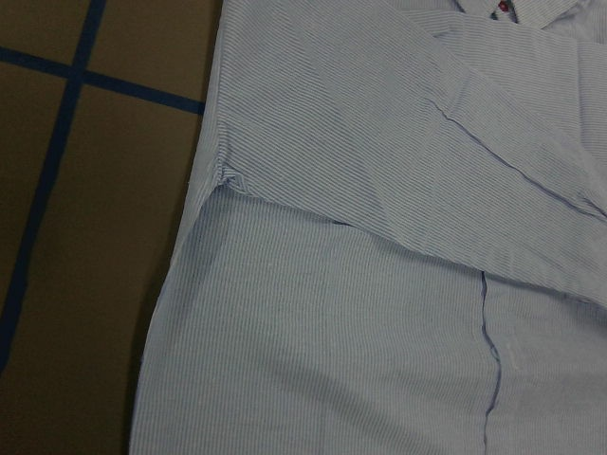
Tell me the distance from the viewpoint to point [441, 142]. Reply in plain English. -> From the viewpoint of this photo, point [441, 142] is 371mm away.
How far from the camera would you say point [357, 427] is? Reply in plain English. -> In camera coordinates, point [357, 427] has a depth of 310mm.
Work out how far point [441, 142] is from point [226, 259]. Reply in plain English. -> The vector from point [441, 142] to point [226, 259] has a length of 205mm.
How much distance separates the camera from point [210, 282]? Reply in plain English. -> Judging by eye, point [210, 282] is 297mm from the camera.
